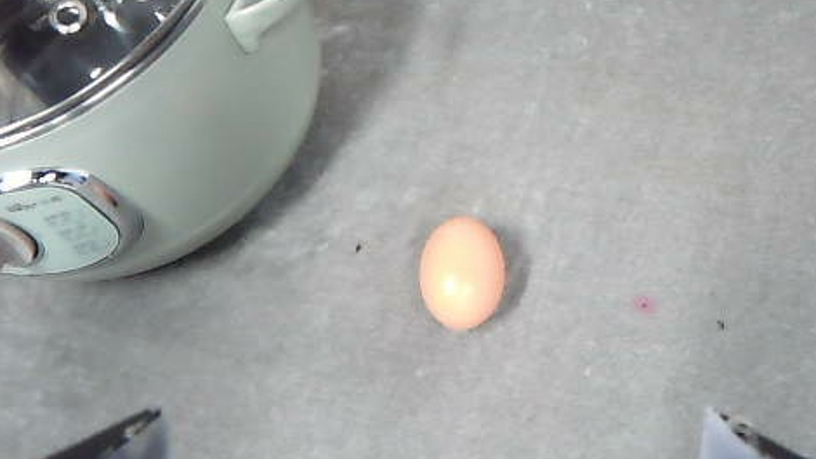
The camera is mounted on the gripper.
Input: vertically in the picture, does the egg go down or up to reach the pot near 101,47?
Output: up
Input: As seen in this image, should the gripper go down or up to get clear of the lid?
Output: down
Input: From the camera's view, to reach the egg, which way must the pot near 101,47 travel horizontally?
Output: right
